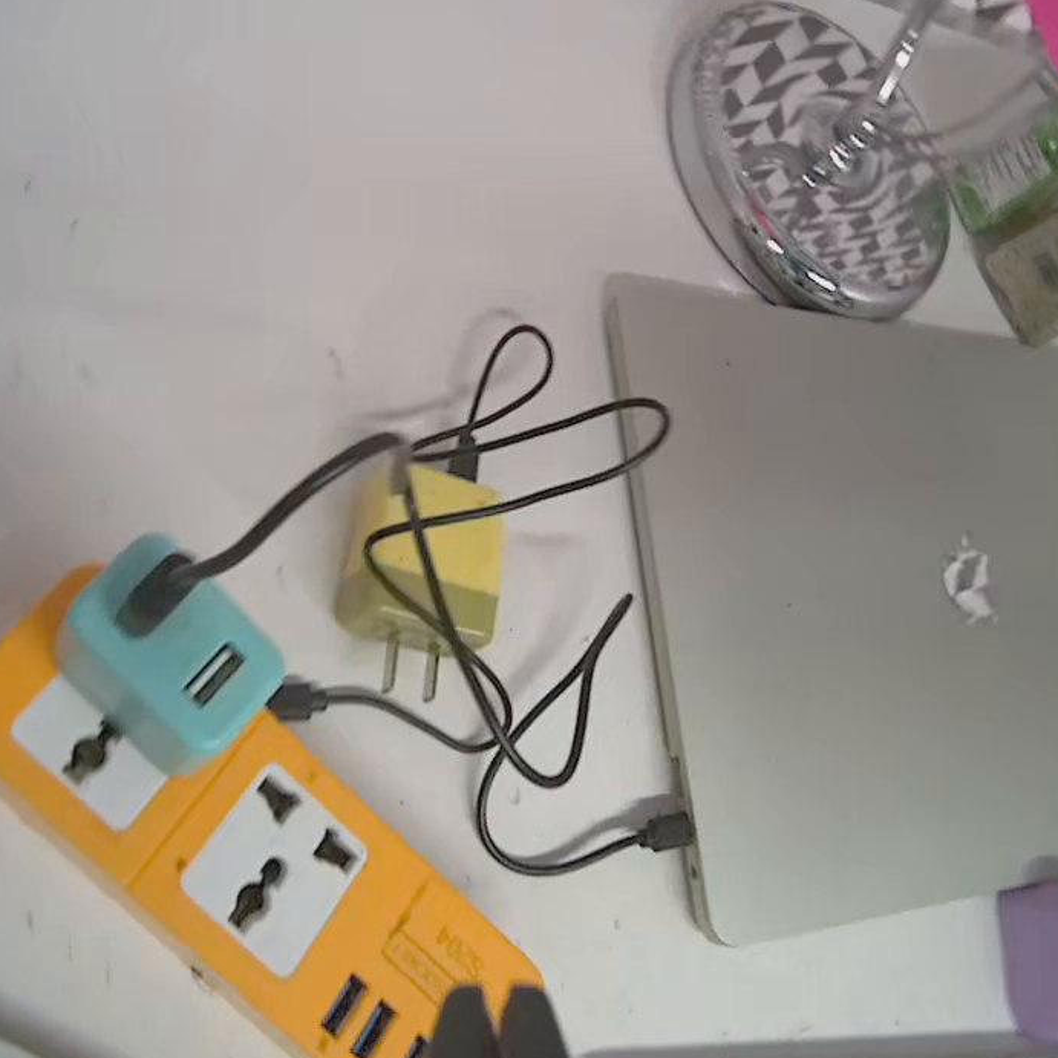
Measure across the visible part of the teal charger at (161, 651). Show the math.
Physical size ~ 4.4 cm
Endpoints: (93, 580), (240, 732)
Apparent size = sqrt((240 - 93)**2 + (732 - 580)**2) = 211 px
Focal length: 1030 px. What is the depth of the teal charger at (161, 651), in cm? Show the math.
Distance = focal length * physical size / apparent size = 1030 * 4.4 / 211 = 21.5 cm
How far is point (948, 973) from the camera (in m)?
0.36
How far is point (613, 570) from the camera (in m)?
0.36
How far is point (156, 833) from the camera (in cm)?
23.5
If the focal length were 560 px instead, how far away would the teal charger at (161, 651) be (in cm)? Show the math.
Distance = focal length * physical size / apparent size = 560 * 4.4 / 211 = 11.7 cm
